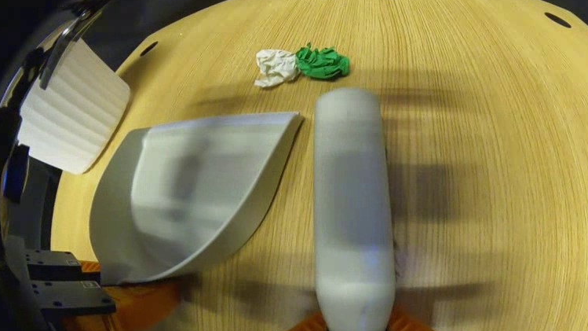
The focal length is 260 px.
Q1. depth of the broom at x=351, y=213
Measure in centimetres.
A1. About 9.5 centimetres.

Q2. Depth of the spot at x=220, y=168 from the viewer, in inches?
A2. About 7.9 inches.

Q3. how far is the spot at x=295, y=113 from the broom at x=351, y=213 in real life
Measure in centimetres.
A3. About 11.7 centimetres.

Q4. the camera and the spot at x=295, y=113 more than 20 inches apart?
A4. Nope.

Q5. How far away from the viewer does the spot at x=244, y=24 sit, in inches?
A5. About 12.0 inches.

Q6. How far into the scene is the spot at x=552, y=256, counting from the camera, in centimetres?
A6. About 8.8 centimetres.

